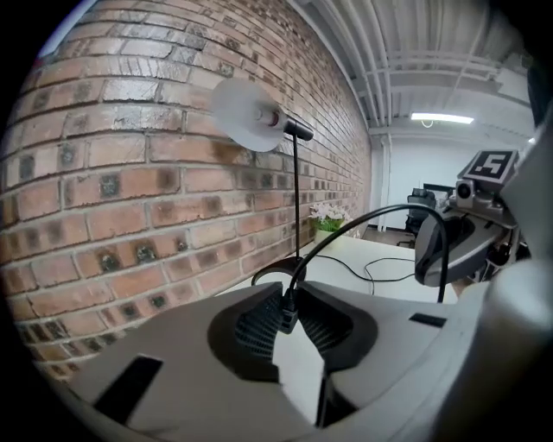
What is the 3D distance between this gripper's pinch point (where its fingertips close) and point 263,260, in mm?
319

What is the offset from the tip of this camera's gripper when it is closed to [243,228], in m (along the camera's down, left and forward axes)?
(-0.022, 0.123, 0.224)

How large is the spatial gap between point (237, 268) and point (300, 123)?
44.1 cm

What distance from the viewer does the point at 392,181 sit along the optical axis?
267.0 cm

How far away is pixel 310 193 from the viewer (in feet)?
1.919

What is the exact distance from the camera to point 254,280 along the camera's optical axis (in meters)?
0.336

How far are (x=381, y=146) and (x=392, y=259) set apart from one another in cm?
361.3

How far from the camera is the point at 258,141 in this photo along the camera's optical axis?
0.871 feet

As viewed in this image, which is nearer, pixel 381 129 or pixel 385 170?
pixel 381 129

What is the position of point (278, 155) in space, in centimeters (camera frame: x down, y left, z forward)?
(-19.6, 2.7, 39.9)

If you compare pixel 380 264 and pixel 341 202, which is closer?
pixel 380 264

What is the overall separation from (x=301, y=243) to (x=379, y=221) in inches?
130.60

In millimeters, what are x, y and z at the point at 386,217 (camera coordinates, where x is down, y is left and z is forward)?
(44, -2520, 2838)

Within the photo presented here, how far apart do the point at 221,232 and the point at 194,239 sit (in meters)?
0.063

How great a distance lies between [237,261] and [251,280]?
0.247 ft

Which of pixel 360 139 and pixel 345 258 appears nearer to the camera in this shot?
pixel 345 258

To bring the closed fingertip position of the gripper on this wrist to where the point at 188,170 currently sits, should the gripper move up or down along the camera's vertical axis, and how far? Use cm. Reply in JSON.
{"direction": "up", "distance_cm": 14.3}

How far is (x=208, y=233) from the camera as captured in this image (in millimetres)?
262

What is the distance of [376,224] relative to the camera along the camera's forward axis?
3.145 metres

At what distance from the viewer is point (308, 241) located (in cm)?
62.8

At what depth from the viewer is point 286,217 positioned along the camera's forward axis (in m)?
0.471

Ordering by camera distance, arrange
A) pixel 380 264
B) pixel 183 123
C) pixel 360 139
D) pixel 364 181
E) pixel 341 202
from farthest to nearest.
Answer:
pixel 364 181, pixel 360 139, pixel 341 202, pixel 380 264, pixel 183 123

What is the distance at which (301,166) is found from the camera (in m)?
0.501

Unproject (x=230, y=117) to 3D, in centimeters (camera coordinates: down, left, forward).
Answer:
(-19.9, 11.4, 21.4)

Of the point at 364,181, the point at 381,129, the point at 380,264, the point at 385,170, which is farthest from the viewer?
the point at 385,170

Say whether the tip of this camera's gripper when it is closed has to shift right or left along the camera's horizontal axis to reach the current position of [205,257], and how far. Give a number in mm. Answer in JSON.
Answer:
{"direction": "left", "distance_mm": 193}

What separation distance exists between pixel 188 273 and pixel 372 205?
12.691 ft
